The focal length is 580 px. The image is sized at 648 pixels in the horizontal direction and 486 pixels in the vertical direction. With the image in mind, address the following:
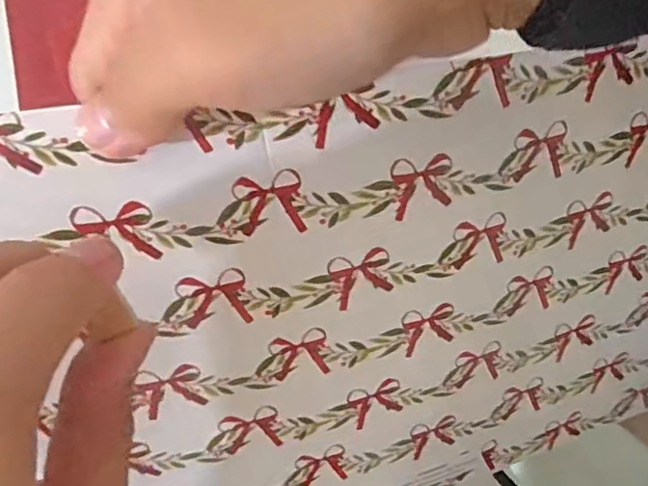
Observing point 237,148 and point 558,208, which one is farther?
point 558,208

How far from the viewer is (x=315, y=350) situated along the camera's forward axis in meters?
0.190

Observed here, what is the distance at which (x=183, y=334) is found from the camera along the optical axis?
7.07 inches

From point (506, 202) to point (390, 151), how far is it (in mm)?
46

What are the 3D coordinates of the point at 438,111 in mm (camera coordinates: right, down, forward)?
(33, -37, 166)

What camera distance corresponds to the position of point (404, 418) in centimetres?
21.1

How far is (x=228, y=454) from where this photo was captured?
0.201m

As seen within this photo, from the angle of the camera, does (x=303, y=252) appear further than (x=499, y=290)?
No

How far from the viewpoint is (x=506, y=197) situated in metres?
0.185

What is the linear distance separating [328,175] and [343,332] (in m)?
0.053

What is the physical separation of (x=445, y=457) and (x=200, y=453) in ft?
0.319

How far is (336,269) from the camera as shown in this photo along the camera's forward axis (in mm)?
180

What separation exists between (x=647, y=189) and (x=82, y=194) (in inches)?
7.27

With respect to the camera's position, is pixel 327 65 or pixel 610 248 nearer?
pixel 327 65

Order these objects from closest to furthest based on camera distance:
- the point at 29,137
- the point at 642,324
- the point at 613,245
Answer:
the point at 29,137 < the point at 613,245 < the point at 642,324

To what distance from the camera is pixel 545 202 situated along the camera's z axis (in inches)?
7.52

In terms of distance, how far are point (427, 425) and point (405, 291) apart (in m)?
0.063

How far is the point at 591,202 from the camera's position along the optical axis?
19.6 cm

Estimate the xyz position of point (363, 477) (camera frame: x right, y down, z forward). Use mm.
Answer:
(15, 92, 219)

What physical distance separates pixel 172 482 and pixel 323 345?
0.072 meters

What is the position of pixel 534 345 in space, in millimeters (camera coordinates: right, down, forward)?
(83, 40, 218)

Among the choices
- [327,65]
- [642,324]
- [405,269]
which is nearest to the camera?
[327,65]

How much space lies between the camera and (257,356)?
0.187 m
